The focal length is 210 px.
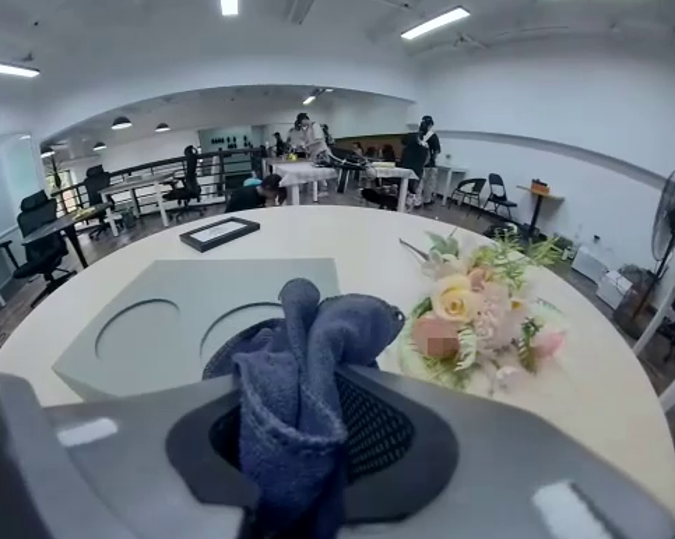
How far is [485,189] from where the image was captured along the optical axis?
11.218 feet

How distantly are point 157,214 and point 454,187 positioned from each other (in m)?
5.850

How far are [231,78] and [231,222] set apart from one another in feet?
12.759

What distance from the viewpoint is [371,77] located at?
10.774ft

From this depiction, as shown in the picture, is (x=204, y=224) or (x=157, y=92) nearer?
(x=204, y=224)

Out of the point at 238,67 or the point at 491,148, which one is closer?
the point at 238,67

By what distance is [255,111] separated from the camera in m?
4.398

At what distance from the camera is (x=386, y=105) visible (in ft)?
15.678

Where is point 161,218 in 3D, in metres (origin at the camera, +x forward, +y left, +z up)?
(2.761, 2.945, 0.841)

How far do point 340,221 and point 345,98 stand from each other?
21.596 feet

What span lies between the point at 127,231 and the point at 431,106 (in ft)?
20.321

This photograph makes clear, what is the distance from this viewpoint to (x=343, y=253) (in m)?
0.387

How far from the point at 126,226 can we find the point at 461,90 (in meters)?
6.360

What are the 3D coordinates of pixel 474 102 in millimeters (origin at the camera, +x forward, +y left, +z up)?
(2834, -2555, 2929)

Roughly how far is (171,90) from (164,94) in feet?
0.446

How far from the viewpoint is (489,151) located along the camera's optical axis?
308.8cm

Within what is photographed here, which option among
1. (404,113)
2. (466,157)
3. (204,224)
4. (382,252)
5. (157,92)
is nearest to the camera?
(382,252)

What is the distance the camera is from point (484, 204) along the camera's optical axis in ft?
11.606

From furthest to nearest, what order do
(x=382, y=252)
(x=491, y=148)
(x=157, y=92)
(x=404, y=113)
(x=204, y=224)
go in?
(x=404, y=113) → (x=491, y=148) → (x=157, y=92) → (x=204, y=224) → (x=382, y=252)

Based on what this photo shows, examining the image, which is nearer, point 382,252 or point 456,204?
point 382,252

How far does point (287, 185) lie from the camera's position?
5.082ft

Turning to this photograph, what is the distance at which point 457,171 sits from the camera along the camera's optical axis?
3.630 m

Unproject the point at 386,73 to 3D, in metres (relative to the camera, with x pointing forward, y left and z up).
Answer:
(3.320, -1.124, 4.010)
